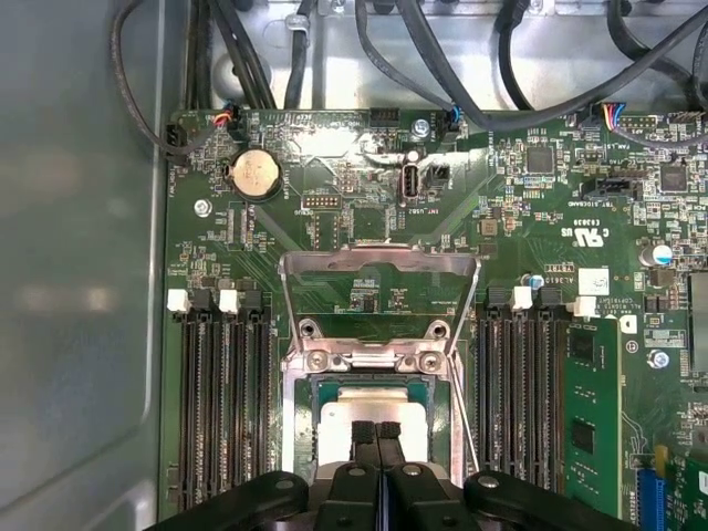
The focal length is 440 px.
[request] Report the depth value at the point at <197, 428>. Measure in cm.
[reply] approx. 18.4 cm
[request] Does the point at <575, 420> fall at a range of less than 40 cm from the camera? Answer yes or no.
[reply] yes
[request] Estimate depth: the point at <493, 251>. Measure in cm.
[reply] approx. 18.7 cm
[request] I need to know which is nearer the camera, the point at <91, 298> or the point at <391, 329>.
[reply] the point at <91, 298>
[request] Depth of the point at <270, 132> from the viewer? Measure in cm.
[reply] approx. 19.2 cm
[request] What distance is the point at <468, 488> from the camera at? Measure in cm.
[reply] approx. 10.7 cm
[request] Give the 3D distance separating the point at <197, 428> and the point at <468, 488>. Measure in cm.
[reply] approx. 12.2 cm
